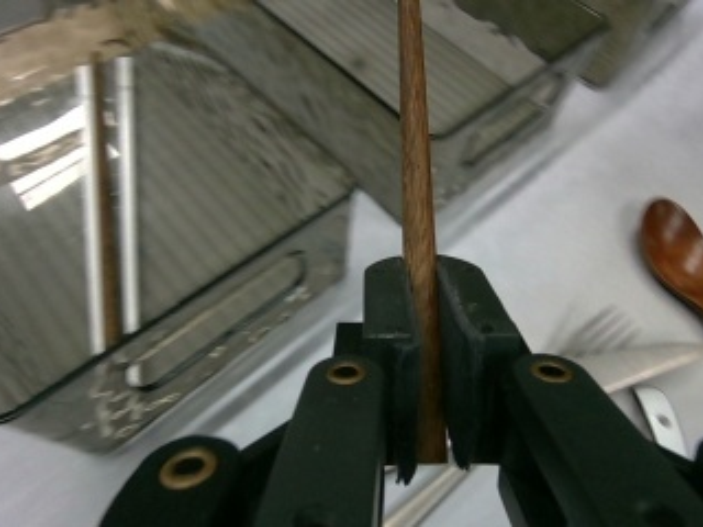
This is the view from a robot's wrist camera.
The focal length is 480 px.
How far is the point at x=657, y=374 from me, looking through this camera? No need to be exact. Answer in a sentence.

In this image, the depth of the point at x=657, y=374 is roughly 24 centimeters.

How far away does the point at x=532, y=466 sit from the point where this was shot? No need to be exact. Answer in a sentence.

From the lens, the point at x=532, y=466 is about 6 centimeters away.

What's the depth to the point at x=196, y=242? No need to be exact. Answer in a sentence.

The distance between the lens and the point at x=196, y=242 is 27 centimeters.

depth of the point at x=565, y=268
No need to be exact. Answer in a sentence.

The point at x=565, y=268 is at a depth of 27 centimeters.

camera to the point at x=53, y=84 distance pls
No need to be exact. Answer in a sentence.

In camera coordinates, the point at x=53, y=84 has a depth of 33 centimeters.

